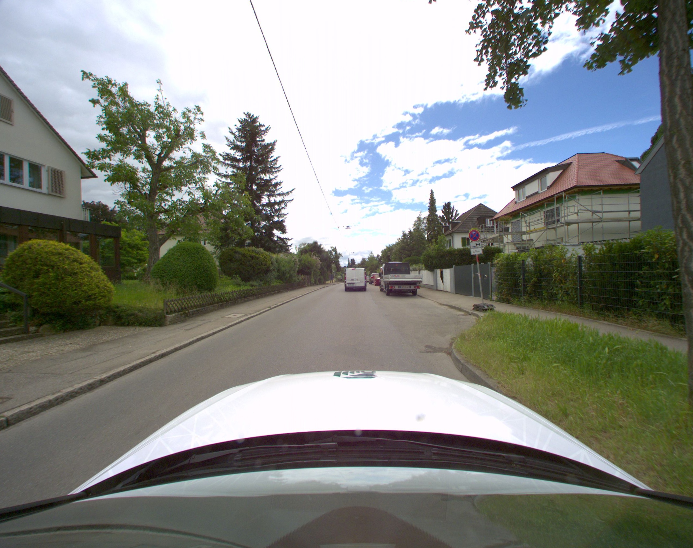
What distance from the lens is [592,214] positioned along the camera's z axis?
1867cm

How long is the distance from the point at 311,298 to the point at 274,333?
9.38 metres

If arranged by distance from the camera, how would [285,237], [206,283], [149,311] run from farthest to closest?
[285,237] → [206,283] → [149,311]

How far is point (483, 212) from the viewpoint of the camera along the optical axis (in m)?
37.7

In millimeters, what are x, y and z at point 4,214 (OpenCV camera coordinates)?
(-13105, -2163, 9798)

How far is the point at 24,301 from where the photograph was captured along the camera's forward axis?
6255mm

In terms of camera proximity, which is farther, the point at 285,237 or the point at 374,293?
the point at 285,237

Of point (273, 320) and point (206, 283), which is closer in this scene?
point (273, 320)

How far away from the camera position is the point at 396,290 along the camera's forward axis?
1743 cm

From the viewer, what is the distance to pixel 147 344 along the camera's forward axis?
5.59m

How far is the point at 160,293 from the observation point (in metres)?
9.86

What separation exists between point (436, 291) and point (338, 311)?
1006 cm

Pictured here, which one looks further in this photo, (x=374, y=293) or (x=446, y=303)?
(x=374, y=293)

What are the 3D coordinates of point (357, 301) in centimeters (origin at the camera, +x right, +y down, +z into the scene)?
(34, 146, 1339)

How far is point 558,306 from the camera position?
770 cm

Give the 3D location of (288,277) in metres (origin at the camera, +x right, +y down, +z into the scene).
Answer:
(-5.55, 0.44, 22.79)

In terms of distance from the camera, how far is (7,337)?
560 cm

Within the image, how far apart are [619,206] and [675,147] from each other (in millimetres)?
23761

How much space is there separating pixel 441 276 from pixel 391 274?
4.87m

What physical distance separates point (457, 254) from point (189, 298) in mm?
16890

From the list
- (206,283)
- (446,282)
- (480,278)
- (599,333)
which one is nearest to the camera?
(599,333)

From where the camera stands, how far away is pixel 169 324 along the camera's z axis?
25.3 feet

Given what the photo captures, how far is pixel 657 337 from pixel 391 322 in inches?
209
